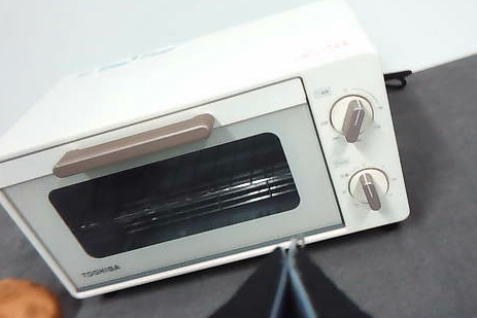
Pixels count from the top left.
Need the left-right offset of the tan handle at (x=197, y=128) wrt the fingertips. Use centimetres.
left: 7.4
How far is it, along the gripper's heading, from the fingertips to the tan handle at (x=197, y=128)? Use centimetres. Number only.
23.8
